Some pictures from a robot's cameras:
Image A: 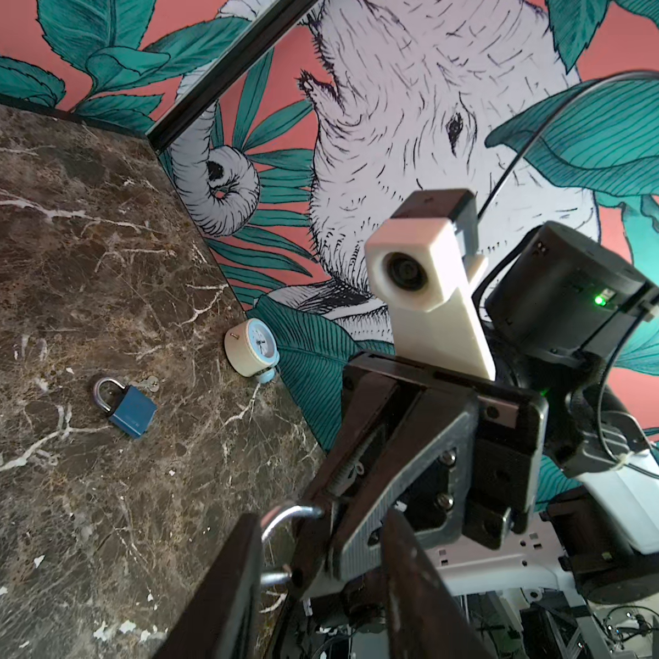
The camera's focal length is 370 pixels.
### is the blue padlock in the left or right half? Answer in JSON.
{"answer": "left"}

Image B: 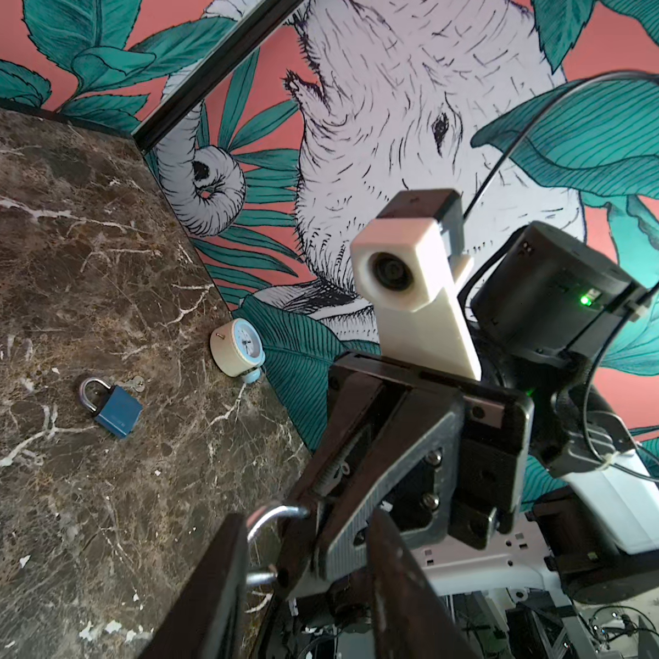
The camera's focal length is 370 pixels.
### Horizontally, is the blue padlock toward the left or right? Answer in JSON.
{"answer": "left"}

